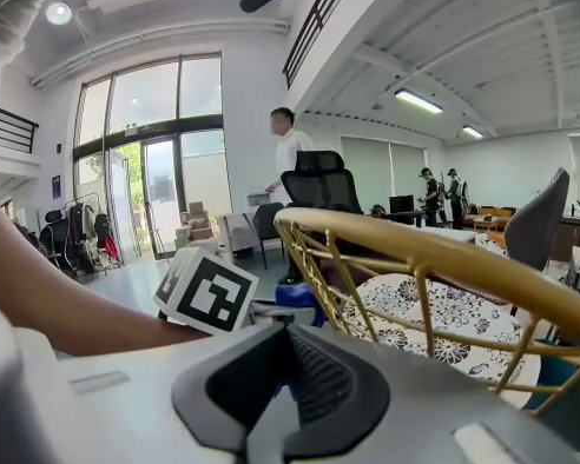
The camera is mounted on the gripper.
point (377,160) camera distance	13 ft
point (410,164) z-depth	14 ft
depth at point (414,118)	11 ft
point (439,145) depth (from camera)	14 ft
point (144,229)/point (261,206) farther from lens	point (144,229)
point (327,193) camera depth	4 ft
